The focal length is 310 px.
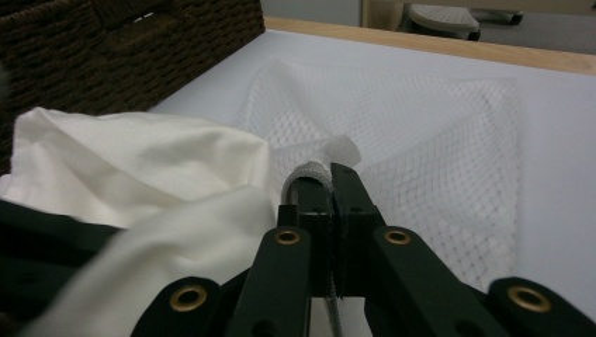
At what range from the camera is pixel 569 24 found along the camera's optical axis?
4.958 feet

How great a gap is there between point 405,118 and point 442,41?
0.634ft

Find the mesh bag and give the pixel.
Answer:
(422, 120)

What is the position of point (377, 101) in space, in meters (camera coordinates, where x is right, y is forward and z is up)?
(0.079, 0.298, 0.066)

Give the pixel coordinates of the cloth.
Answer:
(141,169)

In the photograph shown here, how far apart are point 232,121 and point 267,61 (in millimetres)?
117

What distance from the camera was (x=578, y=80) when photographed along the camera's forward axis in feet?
0.96

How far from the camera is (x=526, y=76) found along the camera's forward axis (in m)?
0.30

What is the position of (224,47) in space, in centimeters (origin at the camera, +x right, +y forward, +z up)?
(-9.3, 39.1, 15.8)

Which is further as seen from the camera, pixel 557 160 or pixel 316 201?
pixel 557 160

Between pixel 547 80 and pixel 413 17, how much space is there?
154.2cm

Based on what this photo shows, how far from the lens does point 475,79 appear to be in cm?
30.0

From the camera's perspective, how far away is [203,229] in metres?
0.13

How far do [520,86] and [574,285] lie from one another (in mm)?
206

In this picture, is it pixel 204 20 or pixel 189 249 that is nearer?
pixel 189 249

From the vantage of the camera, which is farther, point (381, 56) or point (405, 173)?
point (381, 56)

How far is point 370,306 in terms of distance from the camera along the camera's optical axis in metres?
0.07

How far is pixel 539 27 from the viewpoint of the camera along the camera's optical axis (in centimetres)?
152.5

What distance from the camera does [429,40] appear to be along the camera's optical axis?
400mm
